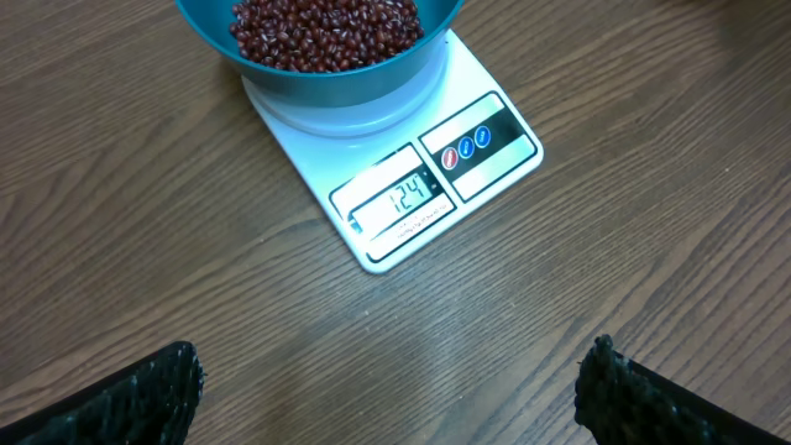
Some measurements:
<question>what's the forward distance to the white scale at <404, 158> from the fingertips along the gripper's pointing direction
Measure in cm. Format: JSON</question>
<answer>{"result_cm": 19.2}</answer>
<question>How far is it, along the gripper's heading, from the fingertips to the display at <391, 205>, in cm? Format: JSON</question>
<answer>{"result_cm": 17.3}</answer>
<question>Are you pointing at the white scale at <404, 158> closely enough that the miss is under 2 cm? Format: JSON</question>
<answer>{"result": true}</answer>
